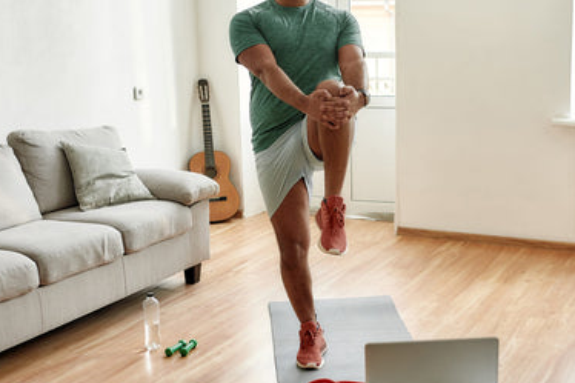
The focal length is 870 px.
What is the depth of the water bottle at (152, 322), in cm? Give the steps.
Opposite edges: (151, 292), (151, 351)
Actual size ≈ 26.2 cm
Apparent size = 351 - 292 = 59 px
Distance = focal length × actual size / apparent size = 870 × 26.2 / 59 = 386.3 cm
